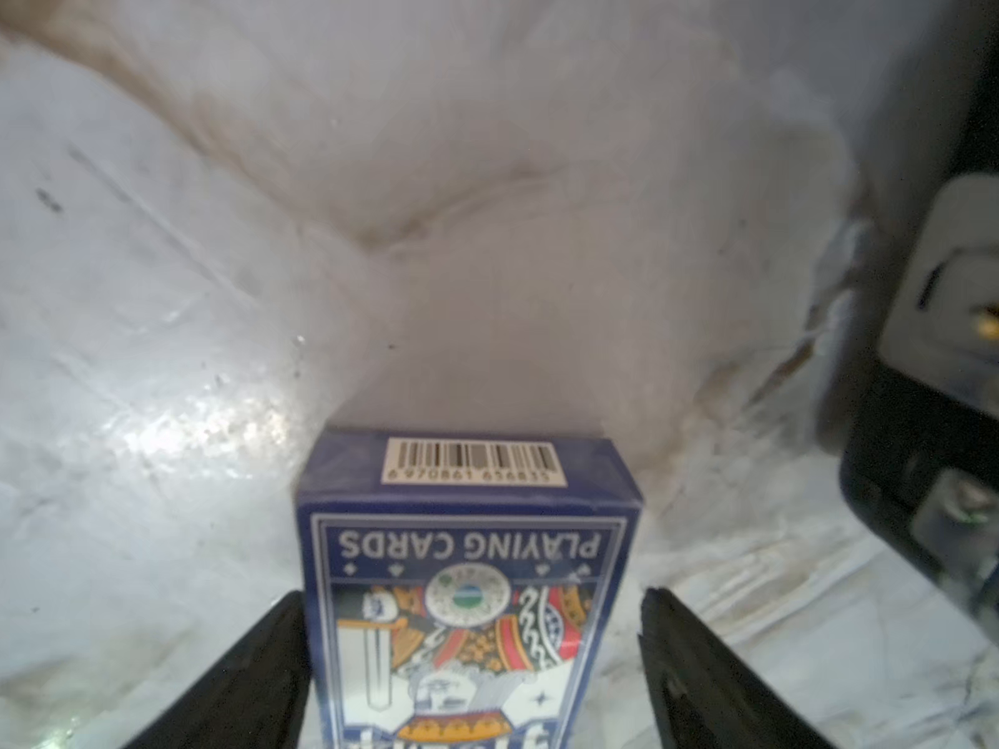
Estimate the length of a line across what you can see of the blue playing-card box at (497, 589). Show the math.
True span ≈ 5.4 cm
Edge pixels: (305, 589), (617, 589)
Span in the image = 617 − 305 = 312 px
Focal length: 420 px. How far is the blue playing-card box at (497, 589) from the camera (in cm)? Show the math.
Distance = focal length × true span ÷ span in the image = 420 × 5.4 ÷ 312 = 7.3 cm
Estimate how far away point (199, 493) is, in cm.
8.6
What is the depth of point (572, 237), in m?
0.071
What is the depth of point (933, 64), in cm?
6.5
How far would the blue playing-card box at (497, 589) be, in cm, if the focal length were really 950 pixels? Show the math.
Distance = focal length × true span ÷ span in the image = 950 × 5.4 ÷ 312 = 16.4 cm
